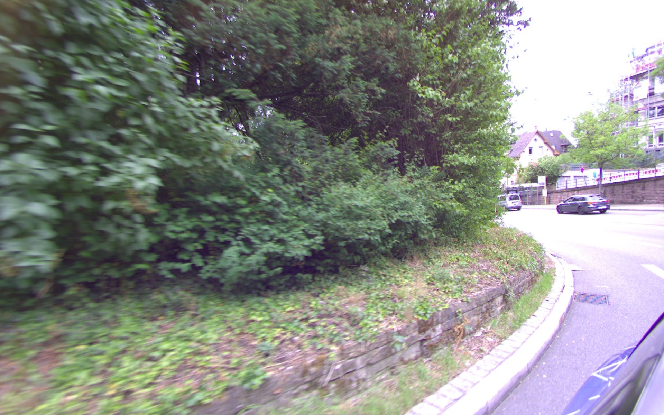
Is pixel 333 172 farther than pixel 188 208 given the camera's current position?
Yes

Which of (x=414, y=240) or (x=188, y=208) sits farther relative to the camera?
(x=414, y=240)

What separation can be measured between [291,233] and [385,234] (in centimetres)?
146

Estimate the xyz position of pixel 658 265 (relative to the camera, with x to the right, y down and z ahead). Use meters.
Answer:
(8.15, 1.46, 8.45)

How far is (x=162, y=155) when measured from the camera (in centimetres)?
288

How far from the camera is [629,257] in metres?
9.86

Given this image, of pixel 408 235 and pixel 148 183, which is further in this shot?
pixel 408 235

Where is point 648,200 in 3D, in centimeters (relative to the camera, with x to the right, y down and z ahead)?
(2688, -28, 2878)

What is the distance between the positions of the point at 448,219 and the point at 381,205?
175 centimetres

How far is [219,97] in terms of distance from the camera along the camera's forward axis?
260cm

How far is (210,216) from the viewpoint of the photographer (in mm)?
2829

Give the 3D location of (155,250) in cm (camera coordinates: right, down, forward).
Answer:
(-153, 40, 305)

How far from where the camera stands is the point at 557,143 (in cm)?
7104

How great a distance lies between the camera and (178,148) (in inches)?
108

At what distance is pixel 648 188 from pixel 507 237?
101ft

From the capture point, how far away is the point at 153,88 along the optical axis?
2.37 meters

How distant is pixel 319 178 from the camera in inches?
155

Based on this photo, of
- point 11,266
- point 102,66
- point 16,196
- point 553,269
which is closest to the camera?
point 16,196

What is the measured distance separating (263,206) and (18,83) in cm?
180

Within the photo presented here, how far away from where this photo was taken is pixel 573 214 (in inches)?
994

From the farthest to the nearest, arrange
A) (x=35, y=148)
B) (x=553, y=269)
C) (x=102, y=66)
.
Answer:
(x=553, y=269) > (x=102, y=66) > (x=35, y=148)

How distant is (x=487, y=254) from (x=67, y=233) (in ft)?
18.1

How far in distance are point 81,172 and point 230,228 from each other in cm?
122
